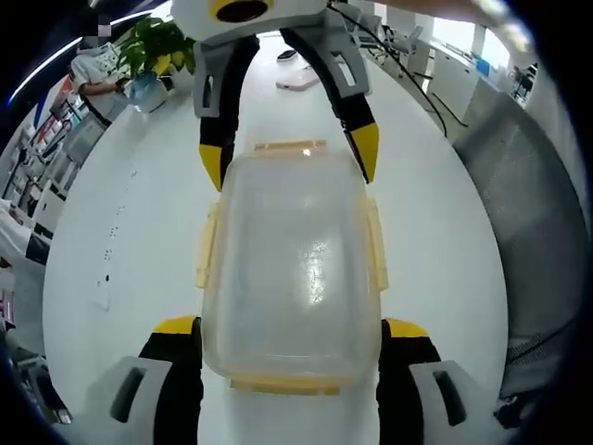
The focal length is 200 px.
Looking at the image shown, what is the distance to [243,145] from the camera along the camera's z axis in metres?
0.27

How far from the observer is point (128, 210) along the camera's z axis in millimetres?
247

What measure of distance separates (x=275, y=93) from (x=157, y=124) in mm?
322

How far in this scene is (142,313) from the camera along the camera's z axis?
0.571ft

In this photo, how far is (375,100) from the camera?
0.30 m

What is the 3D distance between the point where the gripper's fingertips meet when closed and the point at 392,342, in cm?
7.1

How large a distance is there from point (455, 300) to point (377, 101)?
36.6cm

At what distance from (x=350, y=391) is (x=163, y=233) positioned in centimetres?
27.8

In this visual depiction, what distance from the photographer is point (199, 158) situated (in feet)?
0.88

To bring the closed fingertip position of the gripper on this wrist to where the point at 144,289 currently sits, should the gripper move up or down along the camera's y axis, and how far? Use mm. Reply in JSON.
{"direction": "down", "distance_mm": 26}

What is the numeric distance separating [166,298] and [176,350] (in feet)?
0.50

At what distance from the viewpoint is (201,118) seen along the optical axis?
0.12 m

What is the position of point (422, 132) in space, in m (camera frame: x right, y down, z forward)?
(0.229, -0.172, 0.258)

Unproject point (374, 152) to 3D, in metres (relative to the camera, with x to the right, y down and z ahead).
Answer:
(0.058, -0.055, 0.124)

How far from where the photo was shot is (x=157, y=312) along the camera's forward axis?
0.17 metres

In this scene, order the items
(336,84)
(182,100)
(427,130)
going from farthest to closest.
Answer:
(182,100)
(427,130)
(336,84)

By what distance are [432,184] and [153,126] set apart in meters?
0.62

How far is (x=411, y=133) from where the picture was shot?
0.840 ft

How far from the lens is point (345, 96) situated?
10.3 cm

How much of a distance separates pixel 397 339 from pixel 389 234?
5.28 inches

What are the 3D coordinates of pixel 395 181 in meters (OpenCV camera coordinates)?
(0.127, -0.061, 0.217)

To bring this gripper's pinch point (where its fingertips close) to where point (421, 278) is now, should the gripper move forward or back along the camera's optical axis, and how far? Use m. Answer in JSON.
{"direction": "forward", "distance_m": 0.042}

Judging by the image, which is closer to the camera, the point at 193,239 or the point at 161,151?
the point at 193,239

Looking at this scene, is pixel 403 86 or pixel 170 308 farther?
pixel 403 86

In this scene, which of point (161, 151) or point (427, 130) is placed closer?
point (427, 130)

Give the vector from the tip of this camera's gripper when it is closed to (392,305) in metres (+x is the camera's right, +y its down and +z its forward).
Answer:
(0.097, 0.021, 0.035)

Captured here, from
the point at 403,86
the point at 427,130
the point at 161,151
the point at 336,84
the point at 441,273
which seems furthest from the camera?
the point at 403,86
